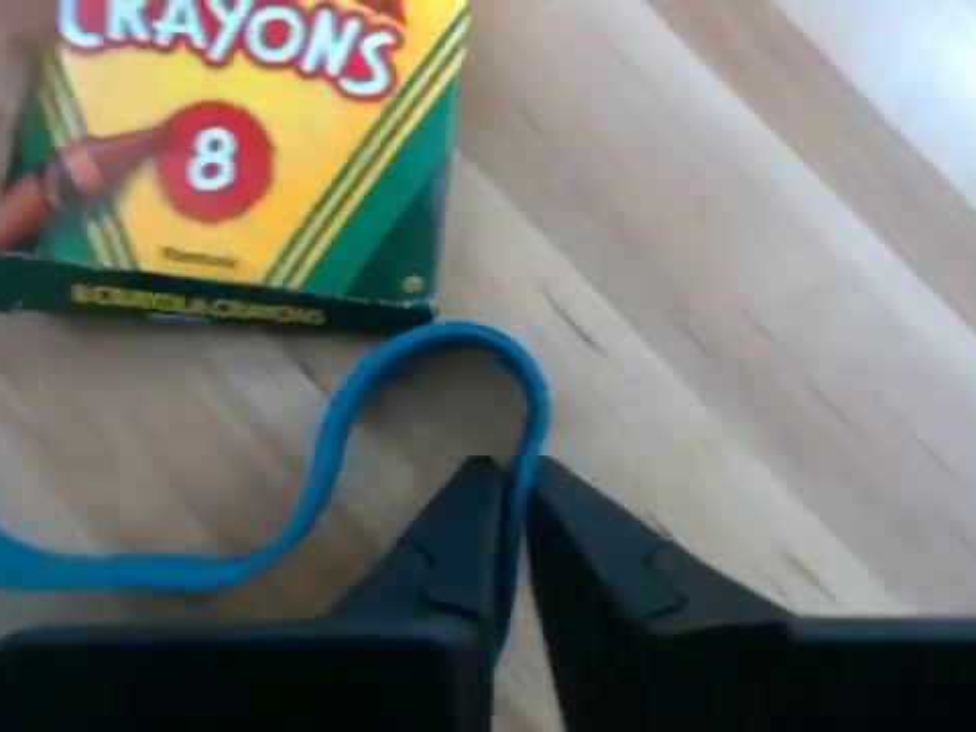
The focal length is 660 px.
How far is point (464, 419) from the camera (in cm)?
10.3
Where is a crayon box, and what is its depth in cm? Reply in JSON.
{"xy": [230, 165], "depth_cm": 9.1}
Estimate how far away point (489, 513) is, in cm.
8.2
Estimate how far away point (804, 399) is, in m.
0.105
